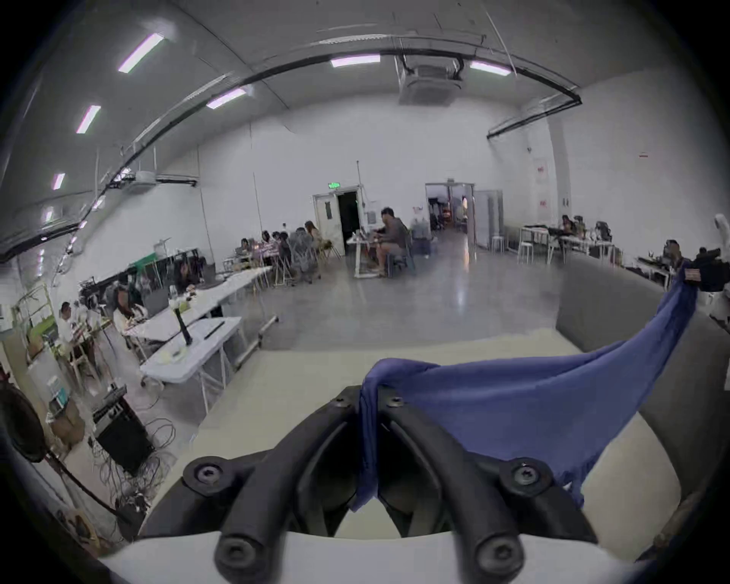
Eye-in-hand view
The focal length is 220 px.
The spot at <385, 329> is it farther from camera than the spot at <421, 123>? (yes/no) No
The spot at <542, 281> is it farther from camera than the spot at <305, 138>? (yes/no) No
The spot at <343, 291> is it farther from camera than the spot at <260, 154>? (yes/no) No
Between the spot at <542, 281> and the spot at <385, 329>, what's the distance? Approximately 3.24 m
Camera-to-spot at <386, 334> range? Approximately 2.36 m
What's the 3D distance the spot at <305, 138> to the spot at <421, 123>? Approximately 3.67 m
